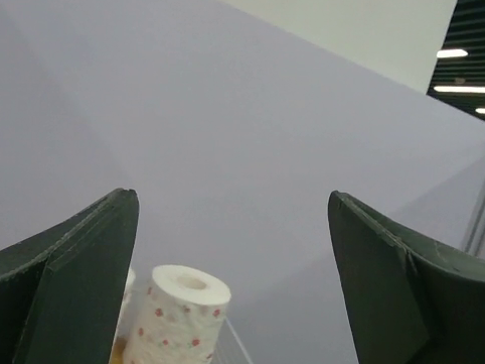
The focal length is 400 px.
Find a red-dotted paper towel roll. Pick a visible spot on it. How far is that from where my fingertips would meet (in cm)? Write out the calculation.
Where the fingertips would meet: at (232, 199), depth ~ 14.9 cm
Red-dotted paper towel roll: at (174, 334), depth ~ 44.3 cm
Forward = object depth - fingertip depth = 44.3 - 14.9 = 29.4 cm
Right of the fingertips ~ -7.2 cm
Down from the fingertips ~ 18.8 cm
Distance = sqrt(forward**2 + right**2 + down**2) = sqrt(29.4**2 + (-7.2)**2 + 18.8**2) = 35.6 cm
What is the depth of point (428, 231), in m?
0.900
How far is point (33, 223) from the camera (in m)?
0.594
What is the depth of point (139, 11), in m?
0.600
